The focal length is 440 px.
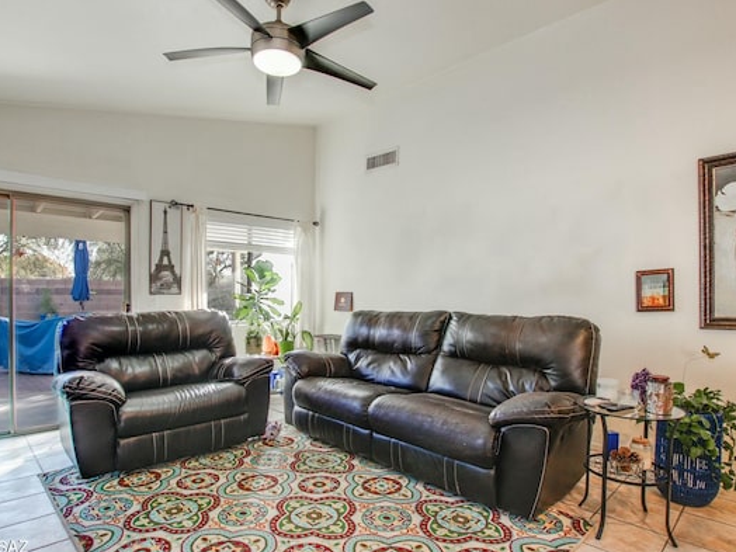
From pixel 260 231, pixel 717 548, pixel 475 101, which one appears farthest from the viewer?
pixel 260 231

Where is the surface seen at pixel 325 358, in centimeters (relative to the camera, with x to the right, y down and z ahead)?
(-36, 69, 370)

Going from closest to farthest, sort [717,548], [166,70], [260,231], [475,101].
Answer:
[717,548]
[166,70]
[475,101]
[260,231]

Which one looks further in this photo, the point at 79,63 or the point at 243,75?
the point at 243,75

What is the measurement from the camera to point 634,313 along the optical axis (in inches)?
123

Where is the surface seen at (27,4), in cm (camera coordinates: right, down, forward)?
(-188, -149, 238)

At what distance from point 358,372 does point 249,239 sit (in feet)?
7.86

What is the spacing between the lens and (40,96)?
3511 millimetres

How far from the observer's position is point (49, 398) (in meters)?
3.93

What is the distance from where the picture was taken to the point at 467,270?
13.5 ft

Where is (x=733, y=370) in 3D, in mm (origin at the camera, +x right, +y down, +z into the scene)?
(2225, 573, 2768)

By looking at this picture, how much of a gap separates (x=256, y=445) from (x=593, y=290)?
2.77 meters

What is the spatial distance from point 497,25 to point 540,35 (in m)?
0.42

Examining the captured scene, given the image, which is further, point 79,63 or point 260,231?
point 260,231

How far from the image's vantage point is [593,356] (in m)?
2.68

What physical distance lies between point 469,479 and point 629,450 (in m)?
0.97

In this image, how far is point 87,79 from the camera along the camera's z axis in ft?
11.0

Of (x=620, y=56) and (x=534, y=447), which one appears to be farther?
(x=620, y=56)

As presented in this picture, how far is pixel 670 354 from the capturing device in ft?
9.79

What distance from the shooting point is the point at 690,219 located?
292 centimetres

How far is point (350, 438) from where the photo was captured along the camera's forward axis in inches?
121

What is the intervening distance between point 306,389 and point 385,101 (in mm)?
3245

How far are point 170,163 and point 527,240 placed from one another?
3573 millimetres
